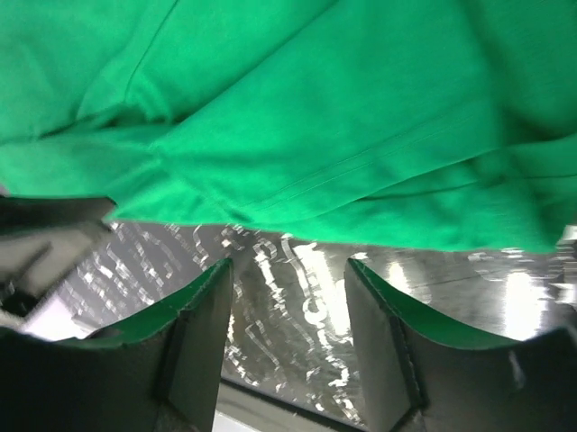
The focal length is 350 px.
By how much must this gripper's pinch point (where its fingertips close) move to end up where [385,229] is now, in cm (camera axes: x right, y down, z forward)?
(4.9, -1.5, 3.1)

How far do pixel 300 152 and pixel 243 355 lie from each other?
13.06 inches

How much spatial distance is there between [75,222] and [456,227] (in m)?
0.244

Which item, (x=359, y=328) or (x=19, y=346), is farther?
(x=359, y=328)

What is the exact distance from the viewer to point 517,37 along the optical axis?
12.7cm

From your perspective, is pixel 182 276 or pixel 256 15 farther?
pixel 182 276

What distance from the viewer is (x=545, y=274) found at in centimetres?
18.2

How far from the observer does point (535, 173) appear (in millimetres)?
145

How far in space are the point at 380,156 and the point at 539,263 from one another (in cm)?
10.1

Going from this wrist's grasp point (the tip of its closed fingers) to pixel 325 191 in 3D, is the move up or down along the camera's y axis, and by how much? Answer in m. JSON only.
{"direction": "up", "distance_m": 0.034}

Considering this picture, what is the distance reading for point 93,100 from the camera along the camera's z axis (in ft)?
0.860

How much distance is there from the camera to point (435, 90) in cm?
14.3

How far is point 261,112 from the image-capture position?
7.15 inches

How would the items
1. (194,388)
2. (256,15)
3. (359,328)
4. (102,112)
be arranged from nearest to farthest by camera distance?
(194,388)
(359,328)
(256,15)
(102,112)

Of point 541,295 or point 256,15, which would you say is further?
point 541,295

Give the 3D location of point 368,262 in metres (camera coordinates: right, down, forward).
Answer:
(0.051, 0.029, 0.239)

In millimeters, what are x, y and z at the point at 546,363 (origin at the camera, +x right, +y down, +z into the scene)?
(27, 15, 37)

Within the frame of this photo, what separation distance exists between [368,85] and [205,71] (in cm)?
9.9

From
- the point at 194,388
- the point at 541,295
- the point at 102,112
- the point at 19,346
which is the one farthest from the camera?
the point at 102,112

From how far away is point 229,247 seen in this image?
12.18 inches

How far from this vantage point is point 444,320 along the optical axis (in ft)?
0.273

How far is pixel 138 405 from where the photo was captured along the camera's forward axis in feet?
0.199

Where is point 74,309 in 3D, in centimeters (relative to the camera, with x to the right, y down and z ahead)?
(-45.8, 18.8, 73.5)

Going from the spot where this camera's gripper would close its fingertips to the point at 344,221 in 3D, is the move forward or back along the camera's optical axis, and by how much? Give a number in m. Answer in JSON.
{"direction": "forward", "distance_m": 0.039}

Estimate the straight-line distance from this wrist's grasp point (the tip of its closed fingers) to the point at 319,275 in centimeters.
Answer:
12.8

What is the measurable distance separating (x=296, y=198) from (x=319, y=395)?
299 millimetres

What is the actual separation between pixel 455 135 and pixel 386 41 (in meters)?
0.047
